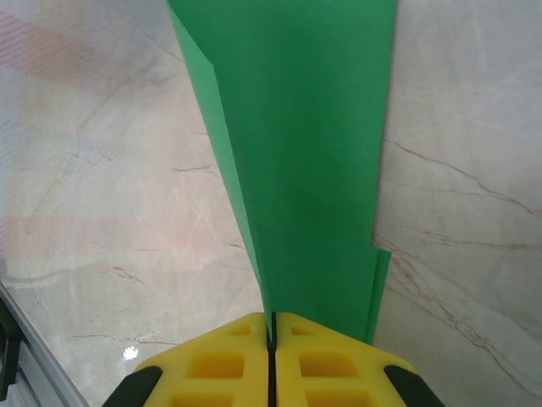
* **the spot at pixel (442,72) z distance from camera:** 8.8 centimetres
* **Euclidean the spot at pixel (339,196)–the spot at pixel (226,315):** 6.9 centimetres
* **spatial distance the spot at pixel (391,359) to the spot at pixel (435,116):** 6.3 centimetres
* **range to the spot at pixel (391,359):** 6.5 centimetres
* **the spot at pixel (435,116) z distance from camera:** 8.9 centimetres
* **distance from camera to the spot at pixel (317,372):** 7.2 centimetres
* **depth of the spot at pixel (226,315):** 13.5 centimetres
* **true distance the spot at pixel (378,308) to the spot at pixel (442,72):** 6.7 centimetres
